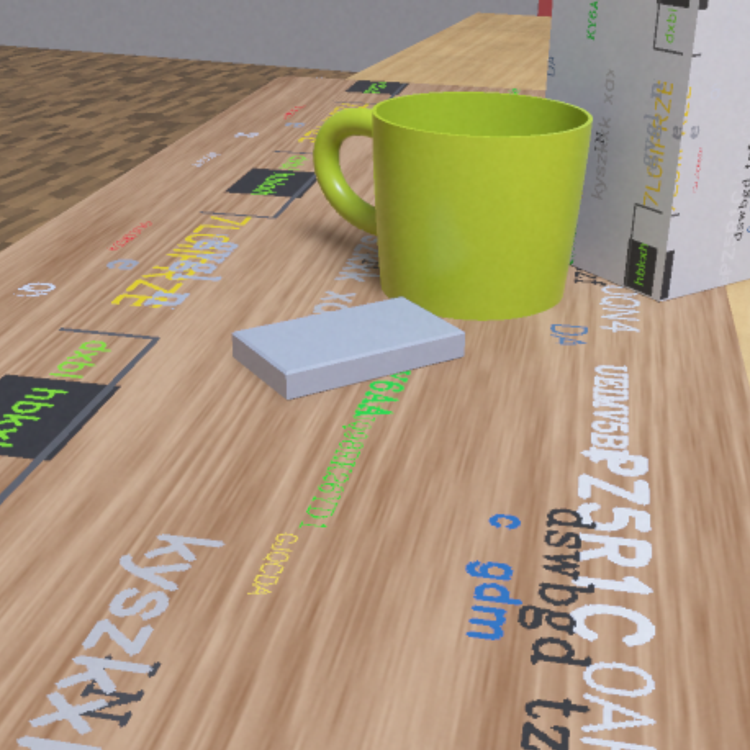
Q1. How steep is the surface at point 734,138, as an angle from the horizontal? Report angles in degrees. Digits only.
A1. 90

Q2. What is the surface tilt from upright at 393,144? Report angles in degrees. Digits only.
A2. 2

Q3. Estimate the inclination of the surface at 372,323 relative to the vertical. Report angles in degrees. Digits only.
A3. 90

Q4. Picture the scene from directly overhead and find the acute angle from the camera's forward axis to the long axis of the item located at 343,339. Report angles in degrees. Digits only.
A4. 58

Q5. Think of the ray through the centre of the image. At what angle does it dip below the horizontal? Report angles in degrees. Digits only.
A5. 25

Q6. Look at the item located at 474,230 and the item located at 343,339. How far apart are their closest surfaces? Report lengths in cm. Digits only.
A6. 1.0

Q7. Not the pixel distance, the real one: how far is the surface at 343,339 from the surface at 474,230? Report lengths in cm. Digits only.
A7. 5.9

